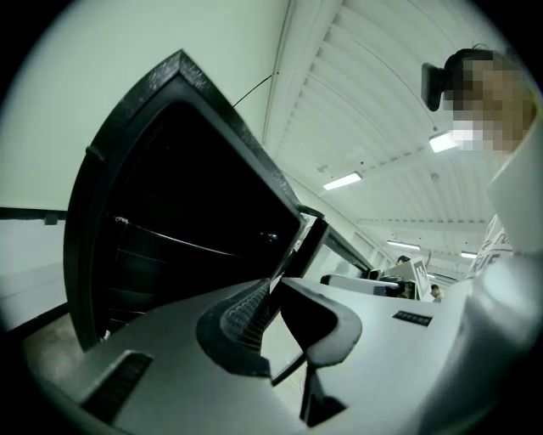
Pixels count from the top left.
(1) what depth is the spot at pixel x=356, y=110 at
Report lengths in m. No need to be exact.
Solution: 1.23 metres
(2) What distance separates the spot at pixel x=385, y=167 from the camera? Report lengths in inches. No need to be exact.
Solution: 64 inches
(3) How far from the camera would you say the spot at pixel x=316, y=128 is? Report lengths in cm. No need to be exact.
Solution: 195 centimetres
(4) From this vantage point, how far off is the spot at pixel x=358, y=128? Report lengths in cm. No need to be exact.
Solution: 145 centimetres
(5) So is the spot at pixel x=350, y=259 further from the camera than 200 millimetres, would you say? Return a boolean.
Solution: true
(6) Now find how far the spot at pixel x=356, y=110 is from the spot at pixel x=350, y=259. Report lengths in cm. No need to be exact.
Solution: 199 centimetres
